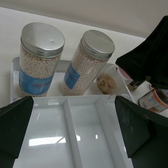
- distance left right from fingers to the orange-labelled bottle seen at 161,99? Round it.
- Maybe 21 cm right.
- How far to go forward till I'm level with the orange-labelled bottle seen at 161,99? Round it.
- 10 cm more.
